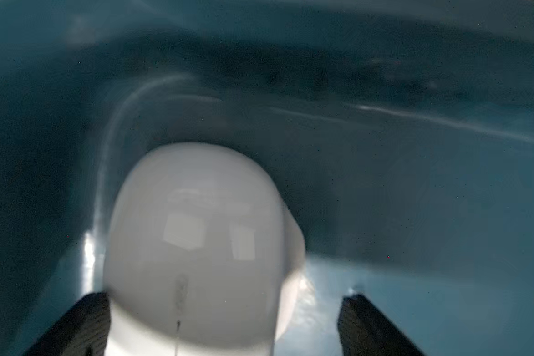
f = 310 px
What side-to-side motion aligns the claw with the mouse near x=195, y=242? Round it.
1 centimeter left, roughly.

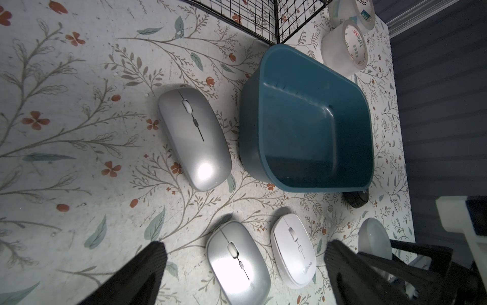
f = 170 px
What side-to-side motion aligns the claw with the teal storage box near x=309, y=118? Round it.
12 centimeters right, roughly.

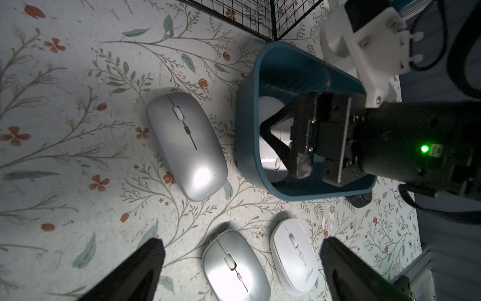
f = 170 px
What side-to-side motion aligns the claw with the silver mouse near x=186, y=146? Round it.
5 centimeters left, roughly.

